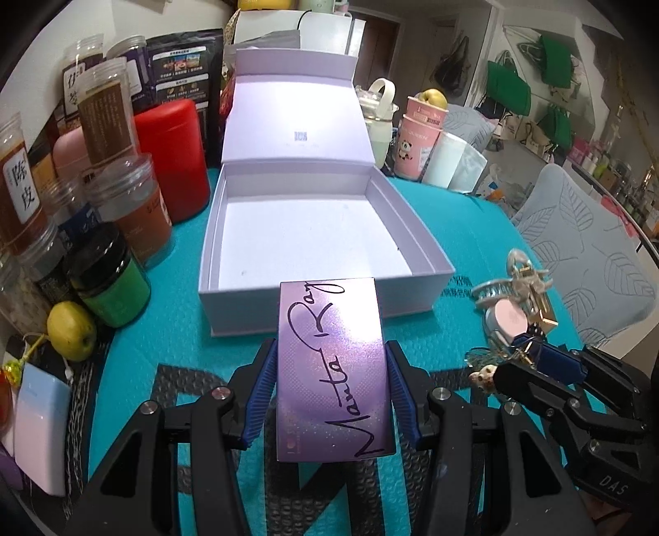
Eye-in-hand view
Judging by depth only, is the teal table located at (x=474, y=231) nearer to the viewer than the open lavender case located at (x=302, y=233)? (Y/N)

N.

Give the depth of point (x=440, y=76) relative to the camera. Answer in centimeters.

Around 149.3 cm.

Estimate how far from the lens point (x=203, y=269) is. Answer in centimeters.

Around 17.4 cm.

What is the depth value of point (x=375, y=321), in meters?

Around 0.118 m.

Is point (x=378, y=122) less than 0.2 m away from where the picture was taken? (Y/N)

N.

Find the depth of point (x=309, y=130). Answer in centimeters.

Around 32.9 cm.

